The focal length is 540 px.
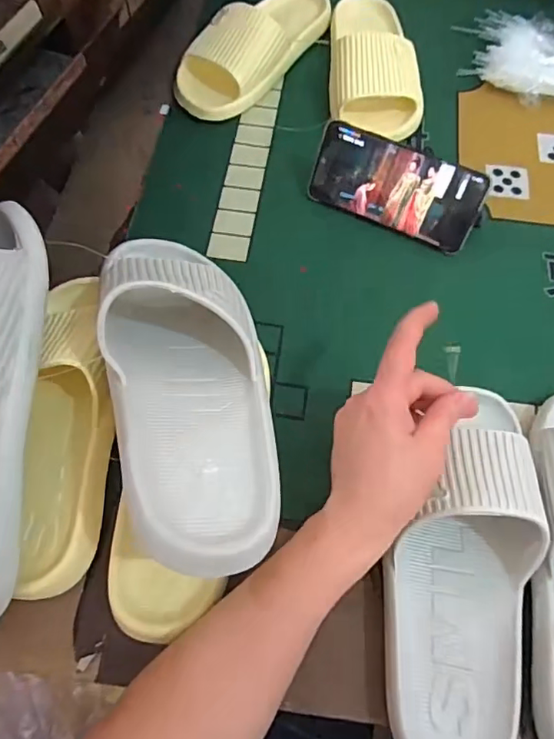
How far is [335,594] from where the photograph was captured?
1.041 feet

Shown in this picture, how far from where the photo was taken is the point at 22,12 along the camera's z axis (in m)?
0.371

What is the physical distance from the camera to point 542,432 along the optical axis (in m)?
0.409

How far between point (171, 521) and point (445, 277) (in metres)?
0.370

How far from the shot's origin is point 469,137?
59.8cm

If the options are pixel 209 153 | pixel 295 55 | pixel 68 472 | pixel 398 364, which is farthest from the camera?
pixel 295 55

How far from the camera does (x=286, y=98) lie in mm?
623

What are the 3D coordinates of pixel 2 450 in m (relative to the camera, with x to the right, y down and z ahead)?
(-0.175, 0.052, 0.343)

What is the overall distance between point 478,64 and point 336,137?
0.251 m

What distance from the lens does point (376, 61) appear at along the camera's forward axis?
58.0 cm

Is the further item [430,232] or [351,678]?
[430,232]

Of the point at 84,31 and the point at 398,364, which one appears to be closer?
the point at 398,364

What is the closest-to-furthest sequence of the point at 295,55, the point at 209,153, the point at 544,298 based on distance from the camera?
the point at 544,298, the point at 209,153, the point at 295,55

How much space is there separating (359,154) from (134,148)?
25.9cm

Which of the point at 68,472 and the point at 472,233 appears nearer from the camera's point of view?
the point at 68,472

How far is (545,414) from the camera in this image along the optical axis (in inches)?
16.79

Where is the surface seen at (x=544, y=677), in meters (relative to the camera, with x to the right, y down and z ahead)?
(0.170, 0.196, 0.340)

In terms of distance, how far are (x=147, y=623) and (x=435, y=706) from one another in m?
0.189

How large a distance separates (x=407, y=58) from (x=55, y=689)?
2.385 feet

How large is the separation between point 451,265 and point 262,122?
27.0 cm

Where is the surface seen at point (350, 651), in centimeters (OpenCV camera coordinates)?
(5.0, 19.1, 36.4)

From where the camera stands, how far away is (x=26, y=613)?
0.375m

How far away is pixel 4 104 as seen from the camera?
410mm
